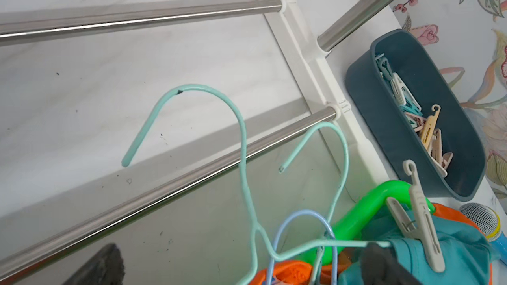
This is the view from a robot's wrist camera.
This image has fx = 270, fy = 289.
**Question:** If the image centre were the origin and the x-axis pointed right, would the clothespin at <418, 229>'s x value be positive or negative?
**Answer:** positive

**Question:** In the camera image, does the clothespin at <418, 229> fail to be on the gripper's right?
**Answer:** no

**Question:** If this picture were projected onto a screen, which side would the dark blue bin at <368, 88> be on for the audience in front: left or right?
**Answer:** right

